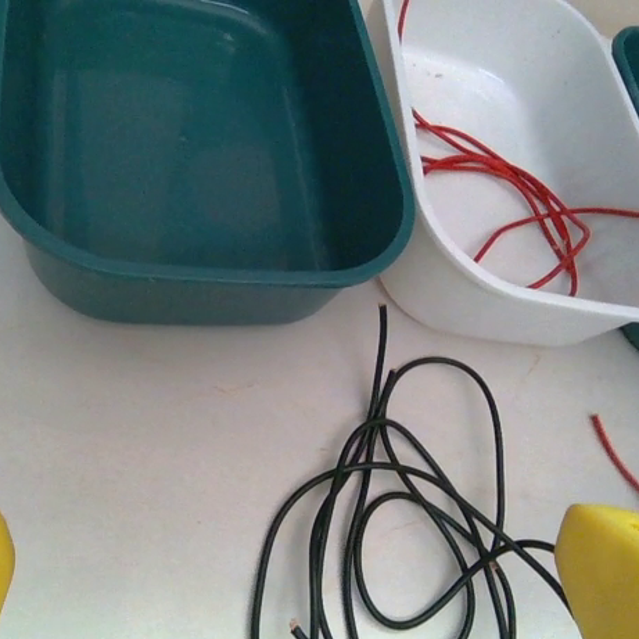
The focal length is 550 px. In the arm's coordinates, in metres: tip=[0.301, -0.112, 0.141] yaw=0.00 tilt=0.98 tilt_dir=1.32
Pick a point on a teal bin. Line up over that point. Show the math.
Teal bin: pixel (191, 158)
Going straight down, the gripper lands at: (166, 580)
Gap right in the picture ≈ -0.006 m (measured in the arm's xy plane; from this camera angle, the point appears right of the landing spot)
Gap up in the picture ≈ 0.197 m
Picture right, in the arm's axes = (cos(yaw), sin(yaw)) = (cos(0.00), sin(0.00)) = (1.000, 0.000)
Picture up, in the arm's axes = (-sin(yaw), cos(yaw)) = (0.000, 1.000)
Move = gap right * picture right + gap up * picture up = -0.006 * (1.000, 0.000) + 0.197 * (0.000, 1.000) = (-0.006, 0.197) m
Goal = tip + move = (0.301, -0.112) + (-0.006, 0.197) = (0.295, 0.085) m
Distance to move = sqrt((-0.006)^2 + 0.197^2) = 0.197 m
Lined up already (within 0.02 m)? 0.197 >= 0.02, so no
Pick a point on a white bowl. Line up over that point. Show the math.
White bowl: pixel (520, 75)
Going straight down, the gripper lands at: (166, 580)
Gap right in the picture ≈ 0.215 m
Gap up in the picture ≈ 0.326 m
Picture right, in the arm's axes = (cos(yaw), sin(yaw)) = (cos(0.00), sin(0.00)) = (1.000, 0.000)
Picture up, in the arm's axes = (-sin(yaw), cos(yaw)) = (0.000, 1.000)
Move = gap right * picture right + gap up * picture up = 0.215 * (1.000, 0.000) + 0.326 * (0.000, 1.000) = (0.215, 0.326) m
Goal = tip + move = (0.301, -0.112) + (0.215, 0.326) = (0.516, 0.214) m
Distance to move = sqrt(0.215^2 + 0.326^2) = 0.391 m
Lined up already (within 0.02 m)? 0.391 >= 0.02, so no
